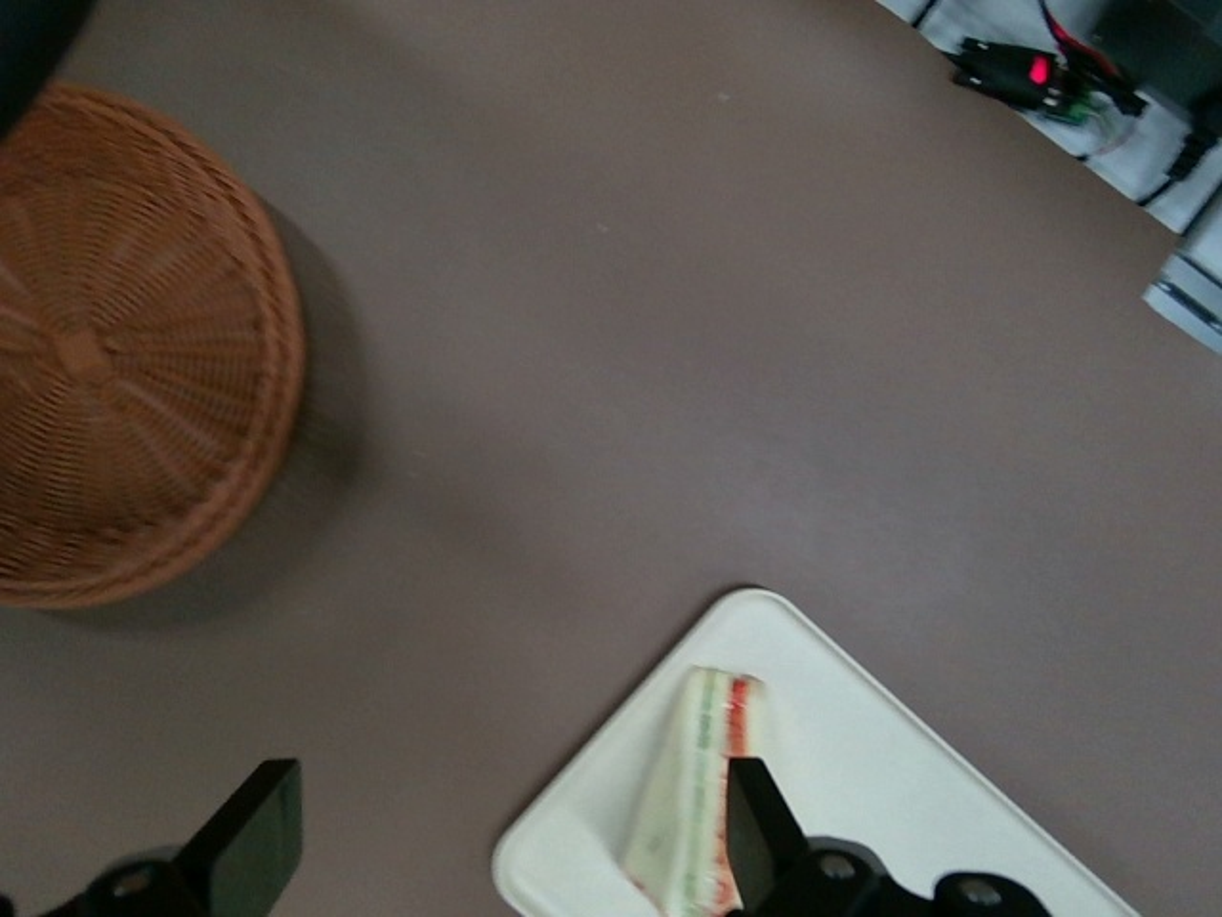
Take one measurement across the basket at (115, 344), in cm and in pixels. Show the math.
Physical size ~ 26.3 cm
Opposite edges: (152, 113), (152, 587)
Apparent size = 587 - 113 = 474 px
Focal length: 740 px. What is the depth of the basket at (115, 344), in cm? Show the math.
Depth = focal length * physical size / apparent size = 740 * 26.3 / 474 = 41.1 cm
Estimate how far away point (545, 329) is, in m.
0.467
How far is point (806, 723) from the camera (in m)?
0.477
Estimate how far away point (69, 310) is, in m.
0.442
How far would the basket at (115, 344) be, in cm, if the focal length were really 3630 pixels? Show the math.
Depth = focal length * physical size / apparent size = 3630 * 26.3 / 474 = 201.4 cm
